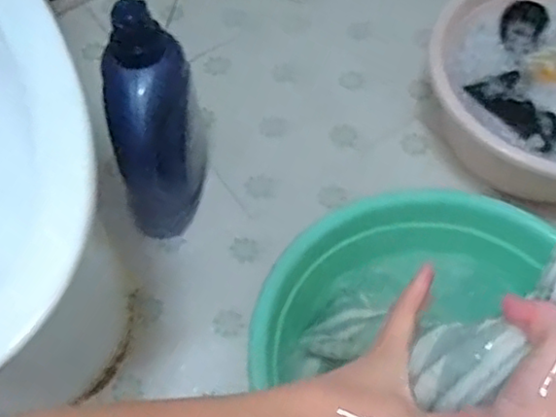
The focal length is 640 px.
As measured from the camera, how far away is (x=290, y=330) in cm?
72.9

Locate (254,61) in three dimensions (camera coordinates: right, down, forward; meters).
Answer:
(-0.041, -0.234, 1.022)

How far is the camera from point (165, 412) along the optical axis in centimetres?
34.8

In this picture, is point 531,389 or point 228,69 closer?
point 531,389

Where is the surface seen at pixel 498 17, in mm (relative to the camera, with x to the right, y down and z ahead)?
(302, -266, 932)

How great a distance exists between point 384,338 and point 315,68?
2.158ft

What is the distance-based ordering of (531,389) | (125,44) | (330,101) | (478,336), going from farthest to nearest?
(330,101) > (125,44) > (478,336) > (531,389)

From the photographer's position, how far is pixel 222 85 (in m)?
0.995

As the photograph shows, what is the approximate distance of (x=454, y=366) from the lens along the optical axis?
38.6 cm

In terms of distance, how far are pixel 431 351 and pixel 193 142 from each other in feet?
1.638

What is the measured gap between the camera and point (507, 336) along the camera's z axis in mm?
376

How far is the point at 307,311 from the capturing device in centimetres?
76.6

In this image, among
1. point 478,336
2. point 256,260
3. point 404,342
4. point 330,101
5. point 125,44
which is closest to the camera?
point 478,336

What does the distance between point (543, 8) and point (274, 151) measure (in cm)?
42.4

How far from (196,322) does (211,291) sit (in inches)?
1.80

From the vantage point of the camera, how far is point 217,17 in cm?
107.6

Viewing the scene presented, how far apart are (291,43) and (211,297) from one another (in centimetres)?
45.9

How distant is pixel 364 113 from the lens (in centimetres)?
97.8

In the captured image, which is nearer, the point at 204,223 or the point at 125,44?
the point at 125,44

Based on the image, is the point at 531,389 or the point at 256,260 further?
the point at 256,260

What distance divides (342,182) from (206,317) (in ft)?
0.916

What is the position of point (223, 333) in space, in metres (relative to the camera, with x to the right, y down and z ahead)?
(-0.072, 0.162, 0.813)

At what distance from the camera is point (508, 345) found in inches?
14.64
